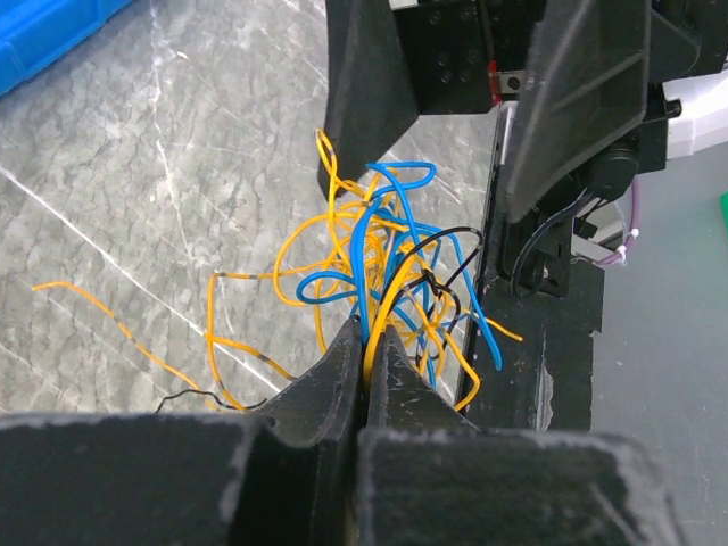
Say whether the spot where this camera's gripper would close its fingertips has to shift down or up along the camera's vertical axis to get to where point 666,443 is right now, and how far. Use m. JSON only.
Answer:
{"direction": "down", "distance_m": 0.131}

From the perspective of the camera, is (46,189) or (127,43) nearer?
(46,189)

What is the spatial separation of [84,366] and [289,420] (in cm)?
27.0

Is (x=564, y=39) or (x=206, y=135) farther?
(x=206, y=135)

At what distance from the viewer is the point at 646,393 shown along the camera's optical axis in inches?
16.71

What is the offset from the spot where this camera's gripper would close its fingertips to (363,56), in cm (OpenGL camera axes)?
(-0.3, 10.6, -5.0)

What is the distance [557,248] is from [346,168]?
0.297 m

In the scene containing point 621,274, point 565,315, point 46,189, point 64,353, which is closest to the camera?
point 64,353

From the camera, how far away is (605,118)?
0.573 feet

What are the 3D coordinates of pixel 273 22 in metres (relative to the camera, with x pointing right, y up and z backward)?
(-0.079, 0.221, -0.438)

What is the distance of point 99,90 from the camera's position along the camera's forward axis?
1.192 feet

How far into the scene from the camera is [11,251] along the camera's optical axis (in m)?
0.309

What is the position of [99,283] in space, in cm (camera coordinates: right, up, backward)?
(-16.5, -0.7, -31.8)

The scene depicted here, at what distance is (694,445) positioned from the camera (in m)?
0.422

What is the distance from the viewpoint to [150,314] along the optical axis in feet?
1.052

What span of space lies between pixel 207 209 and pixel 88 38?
0.524 ft

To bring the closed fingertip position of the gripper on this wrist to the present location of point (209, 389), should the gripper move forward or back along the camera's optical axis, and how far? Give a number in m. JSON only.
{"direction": "forward", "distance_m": 0.167}

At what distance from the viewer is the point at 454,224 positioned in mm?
424

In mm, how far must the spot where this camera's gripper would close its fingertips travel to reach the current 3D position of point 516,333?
284

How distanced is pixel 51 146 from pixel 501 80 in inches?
11.64

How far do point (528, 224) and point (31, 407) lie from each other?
0.384 m

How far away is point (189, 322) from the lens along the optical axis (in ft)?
1.072

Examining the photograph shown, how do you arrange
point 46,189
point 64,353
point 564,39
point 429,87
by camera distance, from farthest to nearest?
point 46,189 → point 64,353 → point 429,87 → point 564,39

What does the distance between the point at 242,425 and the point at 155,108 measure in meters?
0.390

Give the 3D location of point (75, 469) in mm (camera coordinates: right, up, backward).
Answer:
(-19, -13, -33)

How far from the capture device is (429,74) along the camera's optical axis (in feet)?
0.744
